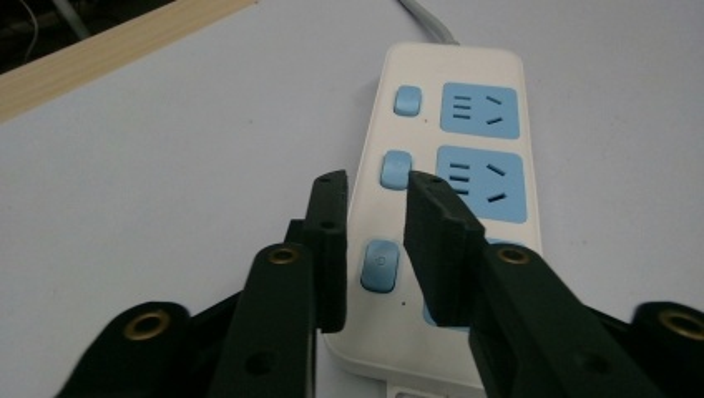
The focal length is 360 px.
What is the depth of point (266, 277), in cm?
6.7
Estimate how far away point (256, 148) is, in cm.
19.8
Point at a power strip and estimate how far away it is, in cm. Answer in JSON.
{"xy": [449, 126], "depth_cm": 16.1}
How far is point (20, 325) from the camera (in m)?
0.15
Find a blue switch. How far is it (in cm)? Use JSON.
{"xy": [379, 264], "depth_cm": 12.4}
